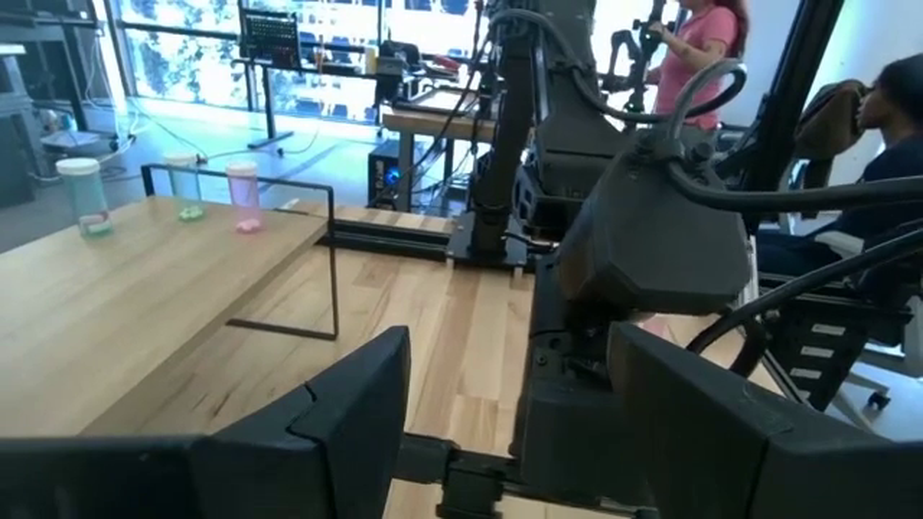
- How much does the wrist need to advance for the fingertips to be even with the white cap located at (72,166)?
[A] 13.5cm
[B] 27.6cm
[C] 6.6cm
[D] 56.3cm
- [B]
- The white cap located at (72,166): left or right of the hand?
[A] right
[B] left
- [B]
